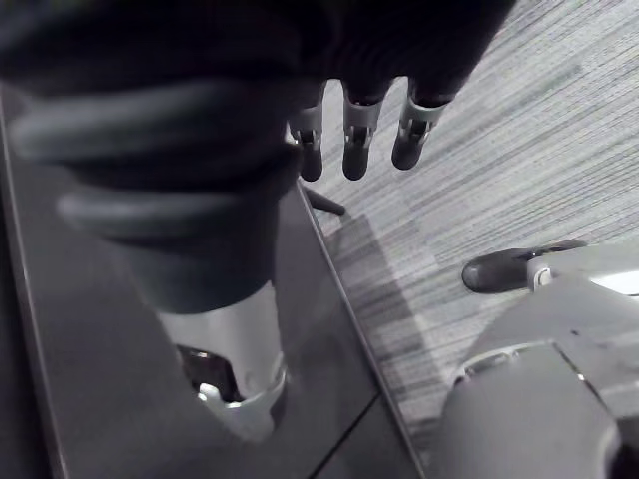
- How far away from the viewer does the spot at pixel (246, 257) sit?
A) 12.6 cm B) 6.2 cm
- B
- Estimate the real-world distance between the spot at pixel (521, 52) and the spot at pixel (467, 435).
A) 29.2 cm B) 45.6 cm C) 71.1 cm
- C
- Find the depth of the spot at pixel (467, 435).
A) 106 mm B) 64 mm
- A
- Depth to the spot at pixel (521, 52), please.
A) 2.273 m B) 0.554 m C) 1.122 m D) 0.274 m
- B
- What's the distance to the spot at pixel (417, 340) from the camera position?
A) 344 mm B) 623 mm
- B
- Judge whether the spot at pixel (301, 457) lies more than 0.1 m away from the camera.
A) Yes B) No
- A
